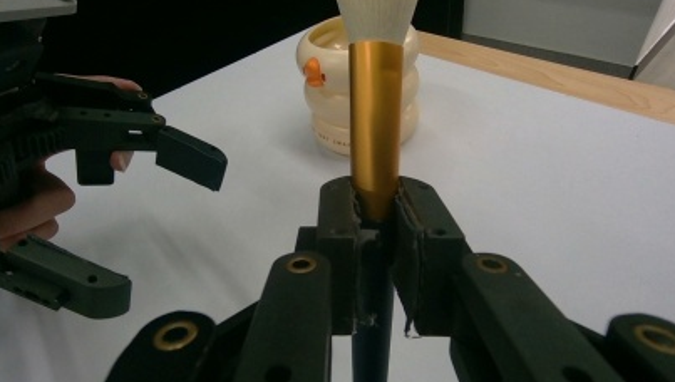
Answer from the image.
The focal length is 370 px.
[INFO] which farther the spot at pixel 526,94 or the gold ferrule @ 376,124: spot at pixel 526,94
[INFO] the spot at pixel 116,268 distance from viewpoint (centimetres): 28.0
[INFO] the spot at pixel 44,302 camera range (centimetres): 12.7
